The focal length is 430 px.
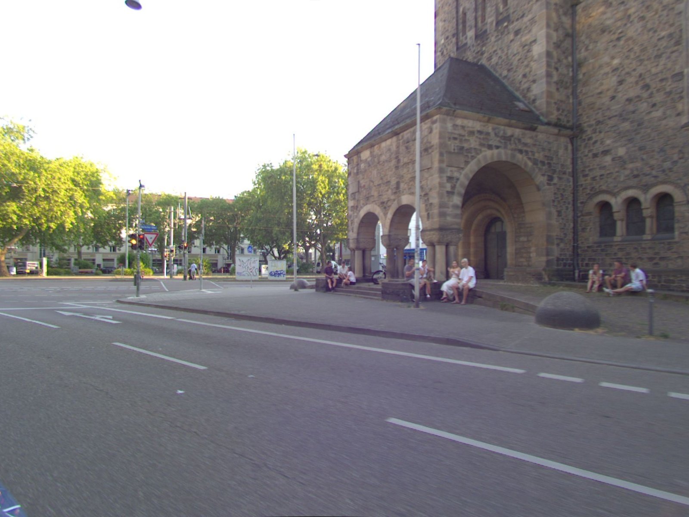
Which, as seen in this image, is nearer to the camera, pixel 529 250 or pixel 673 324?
pixel 673 324

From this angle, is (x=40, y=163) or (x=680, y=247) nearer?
(x=680, y=247)

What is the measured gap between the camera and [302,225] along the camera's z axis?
216 feet

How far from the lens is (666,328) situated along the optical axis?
936 centimetres

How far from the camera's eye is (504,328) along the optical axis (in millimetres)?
9499

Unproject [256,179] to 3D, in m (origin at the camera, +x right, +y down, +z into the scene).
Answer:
(-16.29, -14.15, 78.69)

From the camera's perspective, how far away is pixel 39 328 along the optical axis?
9.43 metres

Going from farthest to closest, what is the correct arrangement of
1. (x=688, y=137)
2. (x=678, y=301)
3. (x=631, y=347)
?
(x=688, y=137)
(x=678, y=301)
(x=631, y=347)

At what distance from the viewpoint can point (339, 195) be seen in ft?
218

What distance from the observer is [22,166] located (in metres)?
50.4

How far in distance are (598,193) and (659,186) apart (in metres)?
2.10

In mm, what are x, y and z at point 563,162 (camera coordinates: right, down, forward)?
(8987, -3866, 18357)

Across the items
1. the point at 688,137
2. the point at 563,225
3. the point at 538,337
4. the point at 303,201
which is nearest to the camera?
the point at 538,337

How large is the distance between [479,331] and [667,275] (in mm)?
10485

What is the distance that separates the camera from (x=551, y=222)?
58.8 ft

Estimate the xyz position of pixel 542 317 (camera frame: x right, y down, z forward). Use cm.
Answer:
(444, 130, 999)

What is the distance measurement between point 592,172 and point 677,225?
3604mm

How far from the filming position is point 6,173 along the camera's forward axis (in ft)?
160

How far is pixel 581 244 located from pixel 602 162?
3.22m

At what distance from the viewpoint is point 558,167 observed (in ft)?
59.5

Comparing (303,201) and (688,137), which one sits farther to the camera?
(303,201)

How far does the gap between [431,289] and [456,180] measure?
398cm

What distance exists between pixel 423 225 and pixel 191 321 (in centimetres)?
890
